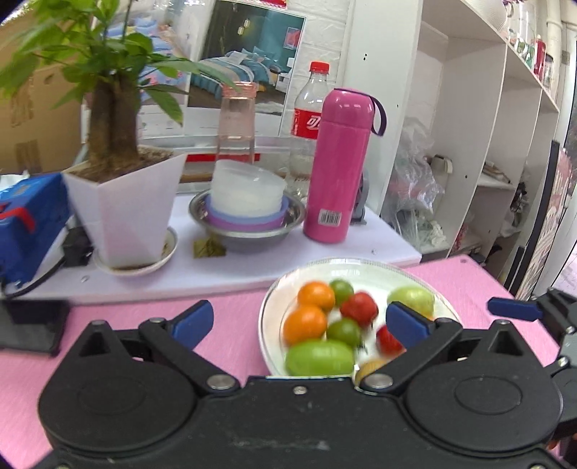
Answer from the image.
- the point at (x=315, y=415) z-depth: 48 mm.
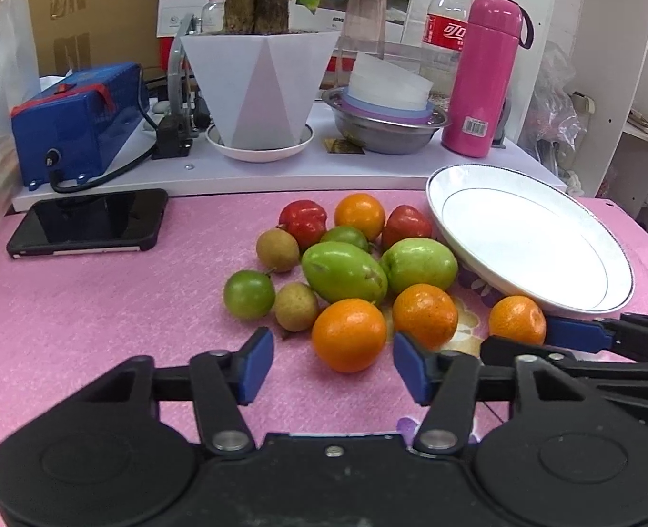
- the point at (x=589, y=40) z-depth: 516 mm.
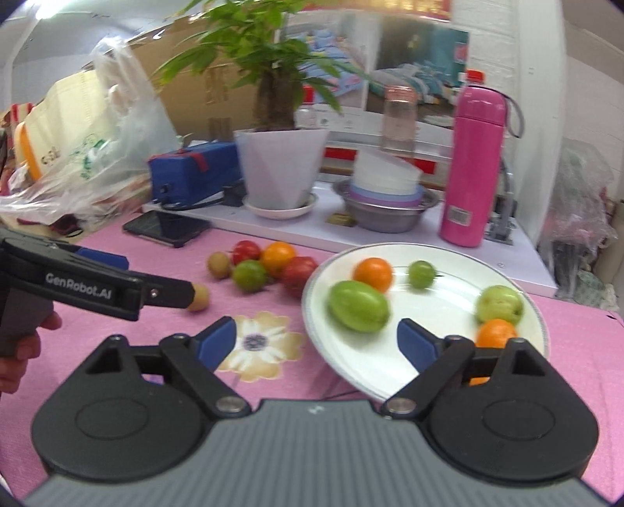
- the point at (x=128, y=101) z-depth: 331 mm.
